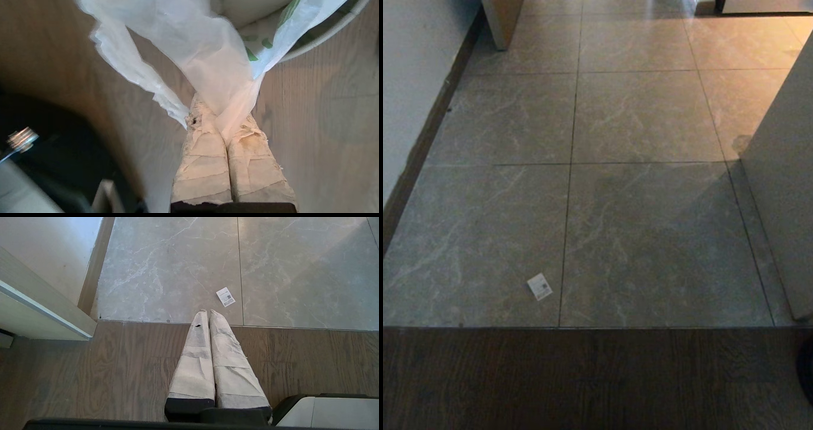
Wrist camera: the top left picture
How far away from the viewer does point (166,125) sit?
59.9 centimeters
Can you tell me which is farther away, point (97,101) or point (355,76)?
Point (97,101)
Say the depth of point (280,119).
54.3 centimeters
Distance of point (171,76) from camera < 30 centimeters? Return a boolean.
False
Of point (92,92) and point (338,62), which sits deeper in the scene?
Point (92,92)
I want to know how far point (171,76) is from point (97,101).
20.4 centimeters
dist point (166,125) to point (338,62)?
41.1 centimeters
